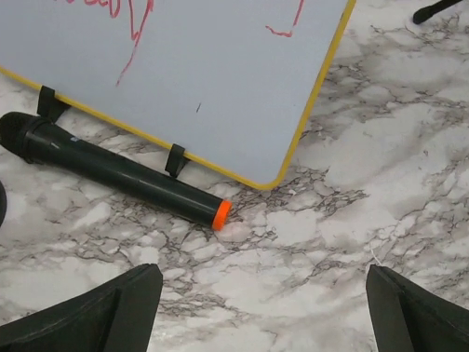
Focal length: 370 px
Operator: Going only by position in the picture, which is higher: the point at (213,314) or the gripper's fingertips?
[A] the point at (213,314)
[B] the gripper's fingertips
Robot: [B]
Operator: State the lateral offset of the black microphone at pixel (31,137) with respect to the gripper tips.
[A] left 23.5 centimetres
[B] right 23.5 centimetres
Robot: [A]
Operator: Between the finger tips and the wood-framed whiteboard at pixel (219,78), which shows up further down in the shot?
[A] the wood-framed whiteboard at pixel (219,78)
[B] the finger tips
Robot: [B]
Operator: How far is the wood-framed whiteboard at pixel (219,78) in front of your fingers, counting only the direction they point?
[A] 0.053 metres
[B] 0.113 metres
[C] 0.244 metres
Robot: [C]
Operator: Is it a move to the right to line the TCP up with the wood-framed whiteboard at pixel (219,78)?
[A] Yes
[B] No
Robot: [B]
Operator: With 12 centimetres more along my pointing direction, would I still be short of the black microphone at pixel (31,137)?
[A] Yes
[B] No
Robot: [A]
